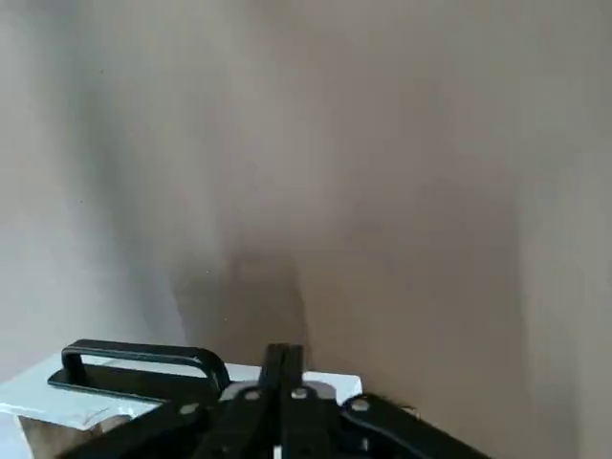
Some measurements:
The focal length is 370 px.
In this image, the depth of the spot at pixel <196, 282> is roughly 44.2 cm.
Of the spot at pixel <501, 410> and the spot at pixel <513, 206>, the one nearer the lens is the spot at pixel <513, 206>.
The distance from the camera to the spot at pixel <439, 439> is 8.8 cm.
